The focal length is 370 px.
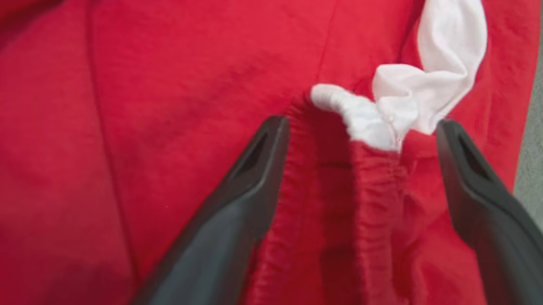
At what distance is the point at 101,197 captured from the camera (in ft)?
0.337

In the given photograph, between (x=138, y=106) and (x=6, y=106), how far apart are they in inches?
1.12

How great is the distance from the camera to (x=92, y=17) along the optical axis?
0.361 ft

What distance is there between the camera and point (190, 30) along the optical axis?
0.117 metres

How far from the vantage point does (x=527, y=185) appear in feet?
0.627

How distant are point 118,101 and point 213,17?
0.038 m

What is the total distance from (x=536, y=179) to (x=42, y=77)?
0.238 metres

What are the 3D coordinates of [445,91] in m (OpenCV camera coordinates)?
(0.058, -0.020, 0.115)

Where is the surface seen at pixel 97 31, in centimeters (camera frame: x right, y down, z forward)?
(-4.7, -3.4, 11.0)

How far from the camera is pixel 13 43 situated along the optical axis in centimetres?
10.1

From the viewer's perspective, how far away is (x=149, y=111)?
0.112 metres

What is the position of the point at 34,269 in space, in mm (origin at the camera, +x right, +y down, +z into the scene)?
(-52, 26, 97)

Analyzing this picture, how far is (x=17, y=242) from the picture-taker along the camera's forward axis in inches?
3.76

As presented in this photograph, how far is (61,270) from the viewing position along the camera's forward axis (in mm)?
98

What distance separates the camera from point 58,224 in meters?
0.098

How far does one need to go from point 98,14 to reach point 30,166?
44 mm
